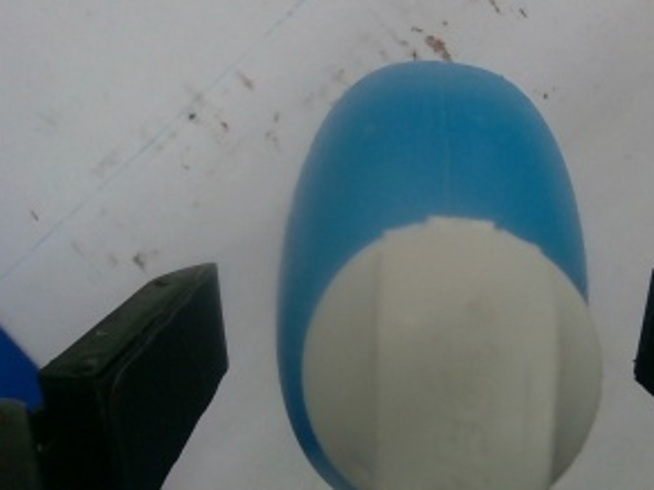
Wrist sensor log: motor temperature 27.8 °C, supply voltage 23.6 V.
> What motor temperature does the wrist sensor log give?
The motor temperature is 27.8 °C.
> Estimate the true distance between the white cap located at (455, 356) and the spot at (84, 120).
25.9 cm
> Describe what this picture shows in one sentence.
A blue, rounded object that looks like a bottle with a white cap lies on a pale, speckled surface between the dark jaws of a gripper.
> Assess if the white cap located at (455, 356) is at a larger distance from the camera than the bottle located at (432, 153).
No
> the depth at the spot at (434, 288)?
4.8 cm
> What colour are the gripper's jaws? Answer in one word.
Black
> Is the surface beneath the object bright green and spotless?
No, the surface is whitish and has some brown specks on it.
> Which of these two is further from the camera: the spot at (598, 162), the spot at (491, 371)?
The spot at (598, 162)
